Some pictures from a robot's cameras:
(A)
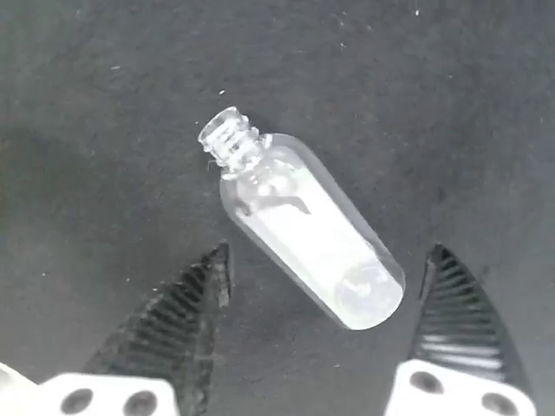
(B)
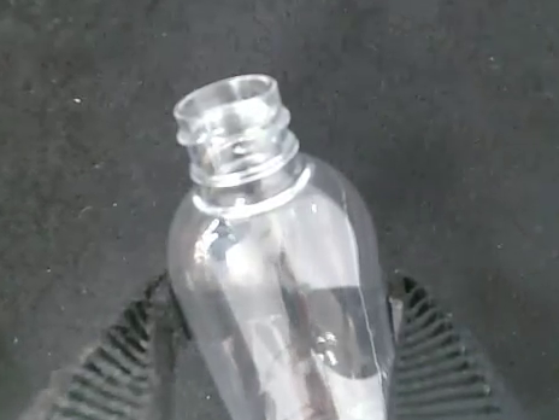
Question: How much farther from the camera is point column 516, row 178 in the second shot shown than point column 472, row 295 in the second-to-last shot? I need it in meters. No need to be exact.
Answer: 0.06 m

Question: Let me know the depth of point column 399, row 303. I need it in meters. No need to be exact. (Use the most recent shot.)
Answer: 0.11 m

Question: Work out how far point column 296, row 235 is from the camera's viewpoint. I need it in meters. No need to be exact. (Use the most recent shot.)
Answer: 0.11 m

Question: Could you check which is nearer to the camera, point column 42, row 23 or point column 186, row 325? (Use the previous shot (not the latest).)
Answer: point column 186, row 325

